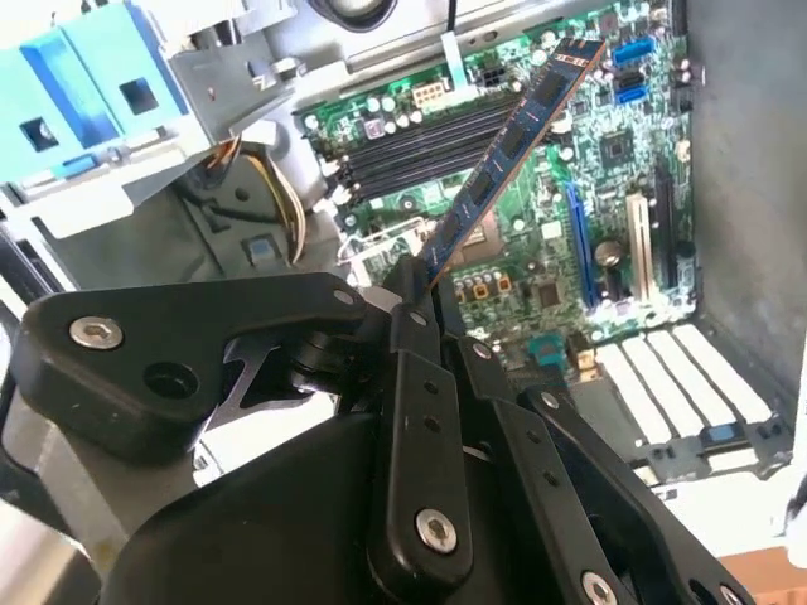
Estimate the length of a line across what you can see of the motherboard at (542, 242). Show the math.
True size ≈ 25.2 cm
Edges: (484, 50), (584, 379)
Size in pixels = √((584 - 484)² + (379 - 50)²) = 344 px
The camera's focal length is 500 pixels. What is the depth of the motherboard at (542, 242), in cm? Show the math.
Depth = focal length × true size / size in pixels = 500 × 25.2 / 344 = 36.6 cm
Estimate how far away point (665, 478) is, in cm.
29.1
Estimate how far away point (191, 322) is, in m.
0.081
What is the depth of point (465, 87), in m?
0.298
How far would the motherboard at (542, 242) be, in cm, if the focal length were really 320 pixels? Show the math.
Depth = focal length × true size / size in pixels = 320 × 25.2 / 344 = 23.4 cm
